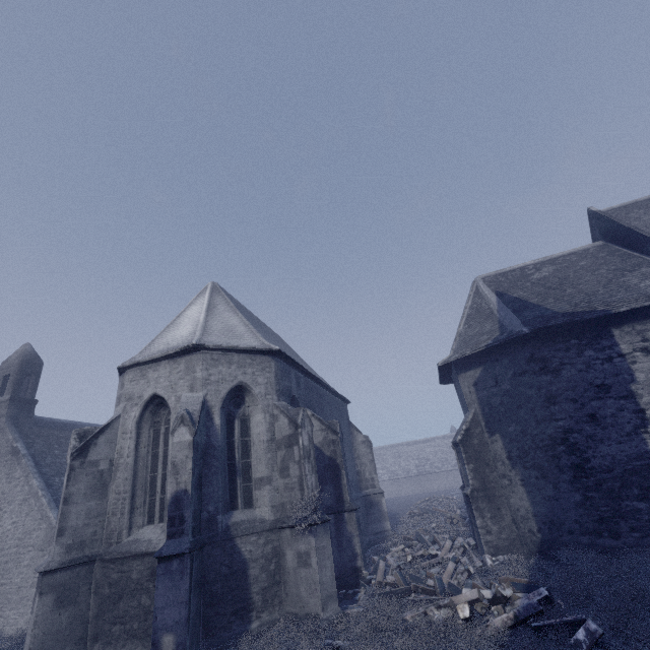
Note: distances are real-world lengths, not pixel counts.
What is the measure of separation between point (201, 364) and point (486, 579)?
10.4 metres

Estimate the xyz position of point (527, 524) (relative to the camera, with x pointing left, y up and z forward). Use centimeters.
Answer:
(-701, -691, 1125)

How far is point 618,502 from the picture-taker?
955 centimetres

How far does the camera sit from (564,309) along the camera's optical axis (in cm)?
1212

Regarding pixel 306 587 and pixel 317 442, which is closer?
pixel 306 587

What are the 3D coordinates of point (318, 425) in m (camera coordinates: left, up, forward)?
(0.26, -3.95, 12.84)

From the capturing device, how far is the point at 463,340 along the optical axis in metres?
14.6

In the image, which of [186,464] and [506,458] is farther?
[506,458]

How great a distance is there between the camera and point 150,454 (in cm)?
974

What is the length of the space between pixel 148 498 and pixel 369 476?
12.4m

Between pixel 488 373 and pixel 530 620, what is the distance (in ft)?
27.5

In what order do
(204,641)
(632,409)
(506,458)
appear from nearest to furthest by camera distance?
(204,641), (632,409), (506,458)

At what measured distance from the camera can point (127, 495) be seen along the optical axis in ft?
29.6

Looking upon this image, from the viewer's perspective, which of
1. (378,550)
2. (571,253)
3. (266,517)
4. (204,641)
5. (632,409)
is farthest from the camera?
(571,253)

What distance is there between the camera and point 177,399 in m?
9.77

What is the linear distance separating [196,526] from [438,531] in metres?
13.8

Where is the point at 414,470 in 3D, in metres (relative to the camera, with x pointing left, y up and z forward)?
(-15.99, -25.93, 57.81)

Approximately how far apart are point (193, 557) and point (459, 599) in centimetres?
581

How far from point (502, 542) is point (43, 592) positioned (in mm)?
13372

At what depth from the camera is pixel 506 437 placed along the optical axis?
481 inches

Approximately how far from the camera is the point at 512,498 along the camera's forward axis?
11781mm

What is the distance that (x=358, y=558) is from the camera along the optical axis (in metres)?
10.6

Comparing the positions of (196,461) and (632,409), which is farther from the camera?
(632,409)
